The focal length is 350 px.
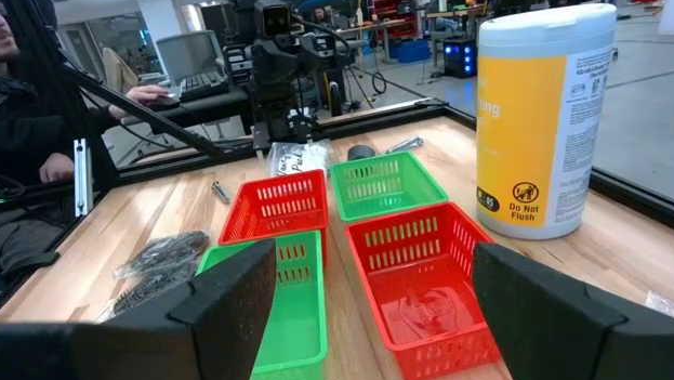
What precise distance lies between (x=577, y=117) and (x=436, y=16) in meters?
5.178

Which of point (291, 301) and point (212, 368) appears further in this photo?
point (291, 301)

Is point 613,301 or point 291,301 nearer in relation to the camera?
point 613,301

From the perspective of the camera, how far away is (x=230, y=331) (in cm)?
7.4

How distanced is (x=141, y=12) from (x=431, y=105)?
428.8 centimetres

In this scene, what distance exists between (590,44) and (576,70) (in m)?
0.021

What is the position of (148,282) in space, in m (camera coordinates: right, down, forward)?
(-0.211, 0.103, 0.393)

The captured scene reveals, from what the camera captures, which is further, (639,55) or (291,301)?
(639,55)

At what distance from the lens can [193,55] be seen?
126.74 inches

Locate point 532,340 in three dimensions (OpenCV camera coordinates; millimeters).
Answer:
(43, 33, 76)

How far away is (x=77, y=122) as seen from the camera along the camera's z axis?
0.651m

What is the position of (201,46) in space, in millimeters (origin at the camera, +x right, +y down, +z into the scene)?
(-1238, -1316, 3213)

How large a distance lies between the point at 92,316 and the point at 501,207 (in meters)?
0.450

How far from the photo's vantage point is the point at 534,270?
81 millimetres

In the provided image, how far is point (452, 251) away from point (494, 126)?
0.131 meters

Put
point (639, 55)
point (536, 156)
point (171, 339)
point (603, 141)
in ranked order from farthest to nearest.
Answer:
point (639, 55)
point (603, 141)
point (536, 156)
point (171, 339)

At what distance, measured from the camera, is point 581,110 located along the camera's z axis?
299 mm

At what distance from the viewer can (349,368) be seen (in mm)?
271

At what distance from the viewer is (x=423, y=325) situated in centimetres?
29.4

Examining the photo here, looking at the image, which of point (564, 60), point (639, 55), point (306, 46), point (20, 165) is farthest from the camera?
point (639, 55)

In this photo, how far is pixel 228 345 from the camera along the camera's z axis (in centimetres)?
7.3

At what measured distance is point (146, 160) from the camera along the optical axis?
782 mm

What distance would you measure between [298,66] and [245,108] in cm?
66.4
